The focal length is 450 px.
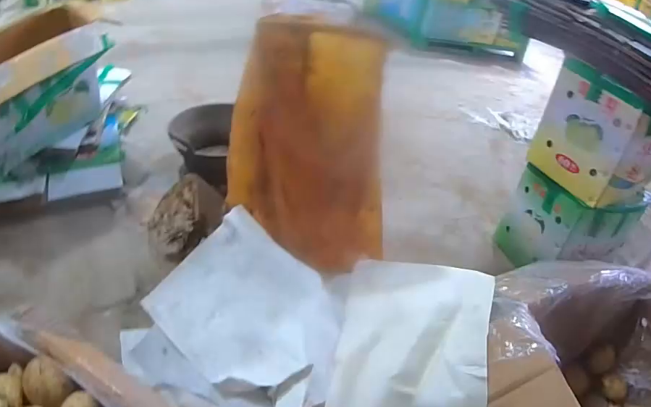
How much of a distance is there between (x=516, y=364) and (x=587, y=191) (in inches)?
32.65

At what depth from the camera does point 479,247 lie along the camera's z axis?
1.354 metres

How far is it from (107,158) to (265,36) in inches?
37.00

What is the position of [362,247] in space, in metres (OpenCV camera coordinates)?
(0.078, 0.092, 0.926)

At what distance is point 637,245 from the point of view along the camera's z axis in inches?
43.92

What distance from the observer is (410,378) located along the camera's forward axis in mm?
667

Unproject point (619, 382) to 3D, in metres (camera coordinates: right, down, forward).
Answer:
(0.699, 0.433, 0.839)

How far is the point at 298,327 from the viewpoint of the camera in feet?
2.450

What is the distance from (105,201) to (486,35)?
2801 mm

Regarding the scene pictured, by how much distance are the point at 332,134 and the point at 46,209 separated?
956 millimetres

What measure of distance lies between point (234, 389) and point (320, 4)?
78.7 cm

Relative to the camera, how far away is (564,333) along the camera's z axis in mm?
884

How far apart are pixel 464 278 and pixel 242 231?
0.438 m

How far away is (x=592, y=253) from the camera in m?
1.112

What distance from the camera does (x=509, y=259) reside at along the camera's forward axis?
1.316m

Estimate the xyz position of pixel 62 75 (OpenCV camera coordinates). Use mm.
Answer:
(-752, -365, 1068)

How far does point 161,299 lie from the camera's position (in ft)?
2.555

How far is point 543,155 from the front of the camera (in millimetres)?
1316
